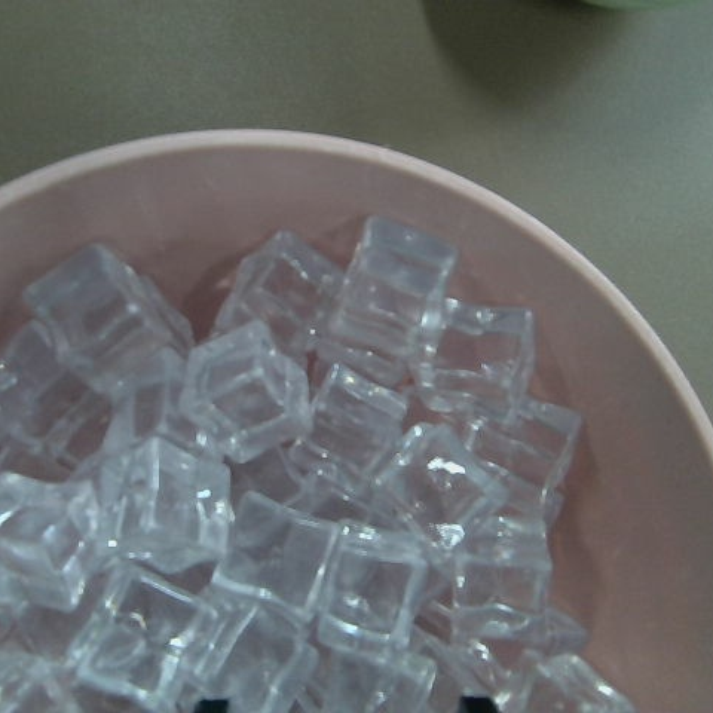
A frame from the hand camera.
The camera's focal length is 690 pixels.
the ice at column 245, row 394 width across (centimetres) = 2.8
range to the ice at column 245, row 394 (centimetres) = 16.0
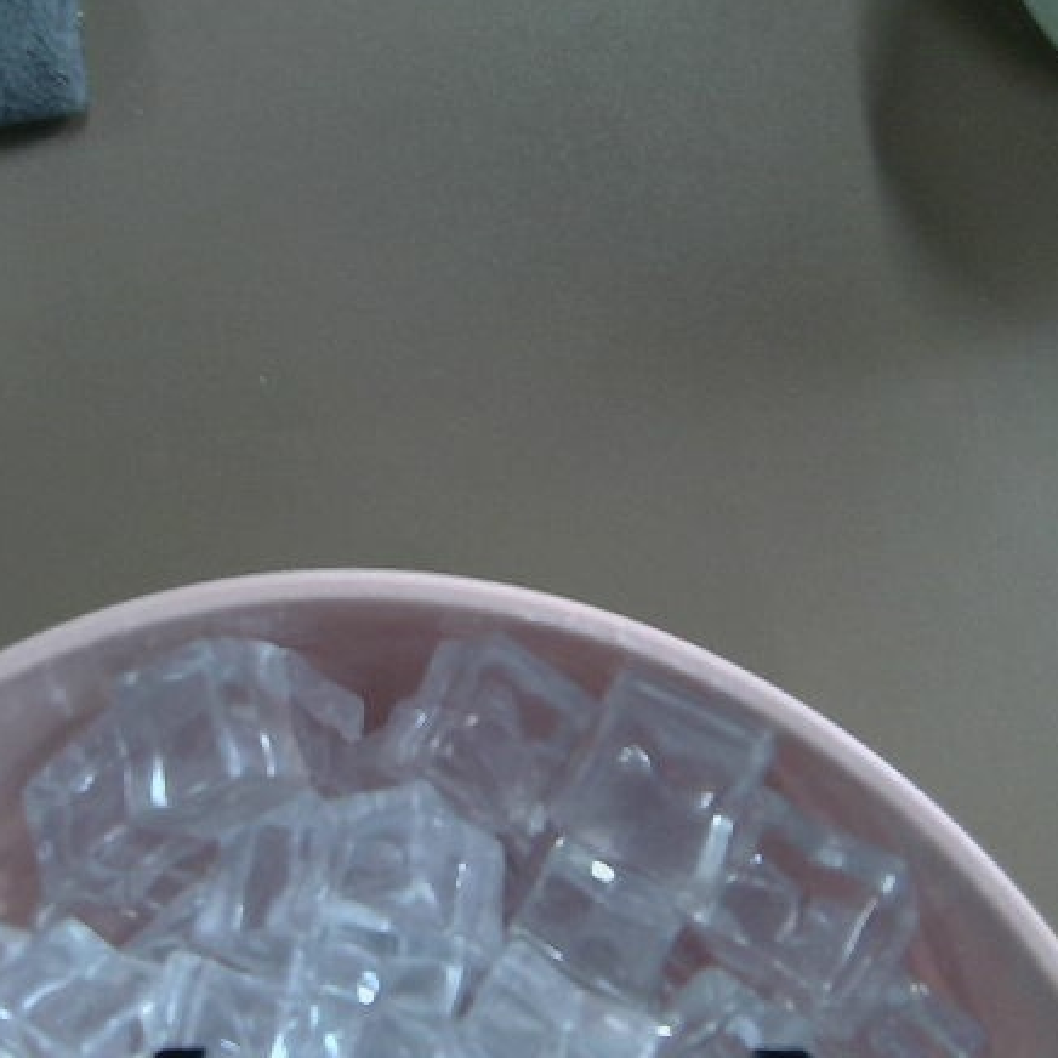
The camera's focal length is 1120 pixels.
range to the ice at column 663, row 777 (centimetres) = 15.3
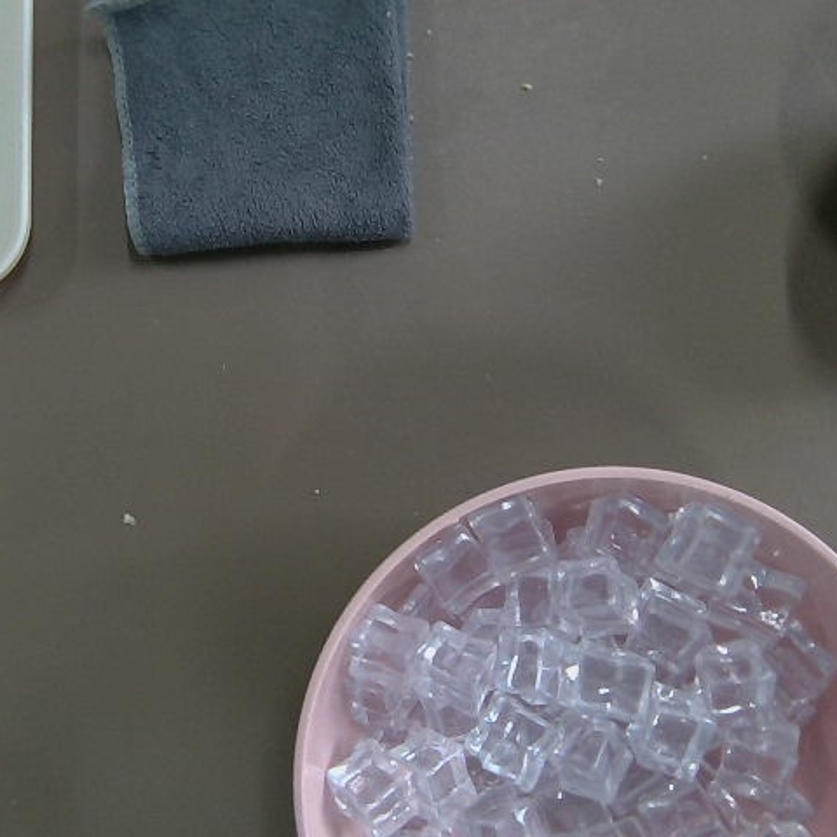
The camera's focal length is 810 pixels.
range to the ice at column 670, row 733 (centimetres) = 28.2
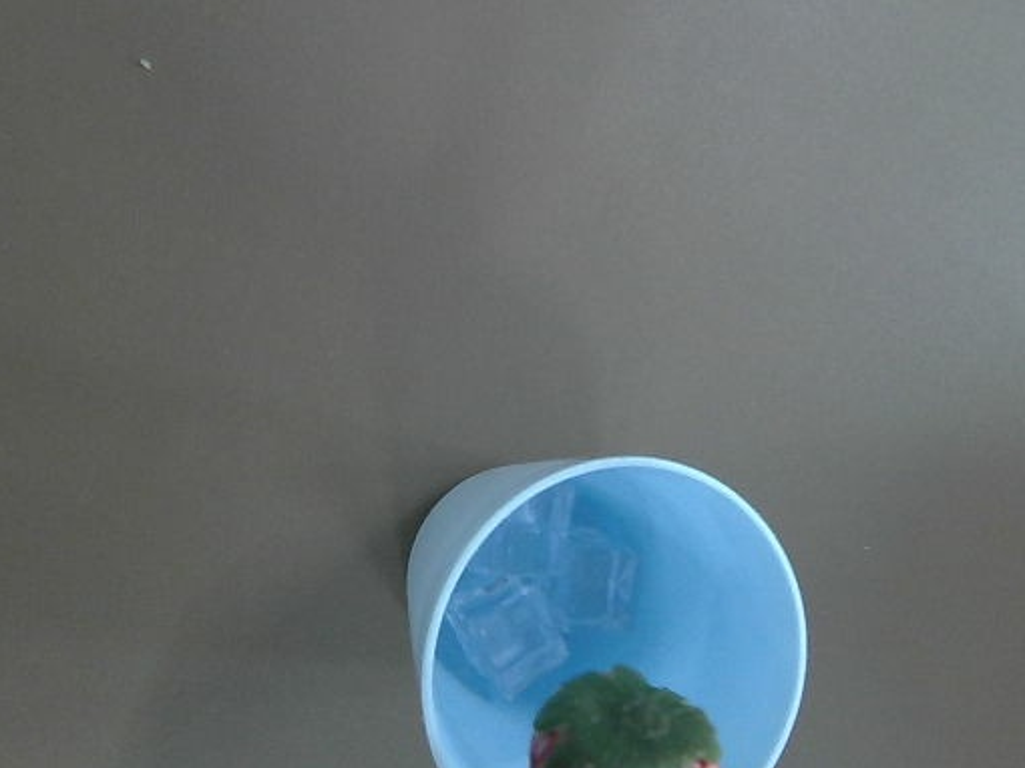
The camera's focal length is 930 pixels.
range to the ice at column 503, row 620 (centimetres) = 24.0
